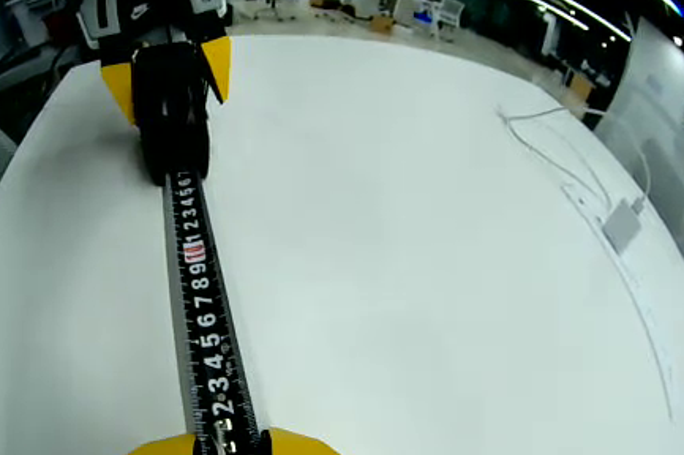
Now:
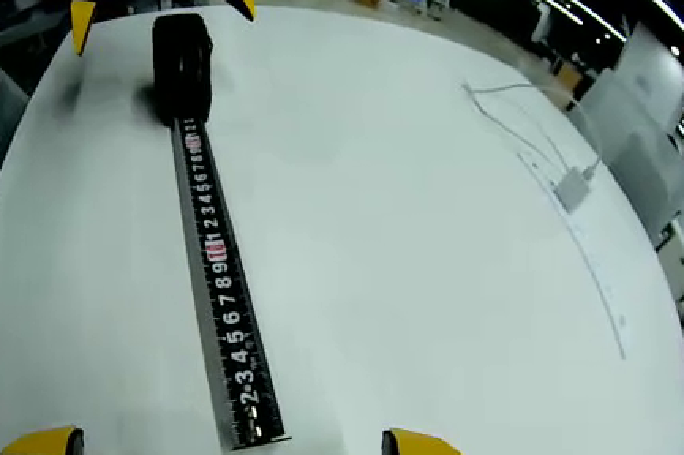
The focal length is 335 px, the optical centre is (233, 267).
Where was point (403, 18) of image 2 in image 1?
[418, 43]
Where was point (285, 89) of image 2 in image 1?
[299, 128]
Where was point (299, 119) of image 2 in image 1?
[316, 165]
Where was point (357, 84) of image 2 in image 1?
[382, 118]
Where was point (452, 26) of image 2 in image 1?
[465, 46]
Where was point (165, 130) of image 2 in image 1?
[154, 185]
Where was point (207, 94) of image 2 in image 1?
[205, 139]
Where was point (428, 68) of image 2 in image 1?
[455, 94]
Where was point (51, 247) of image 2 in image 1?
[16, 335]
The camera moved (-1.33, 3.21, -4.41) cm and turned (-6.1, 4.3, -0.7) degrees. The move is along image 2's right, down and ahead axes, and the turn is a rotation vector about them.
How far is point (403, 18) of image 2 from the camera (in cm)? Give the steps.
Same point in image 1: (418, 43)
Lens distortion: too large to triangulate
Estimated depth ≈ 239.9 cm
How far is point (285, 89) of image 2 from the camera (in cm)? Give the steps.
Same point in image 1: (299, 128)
Lens distortion: too large to triangulate
Estimated depth ≈ 29.3 cm
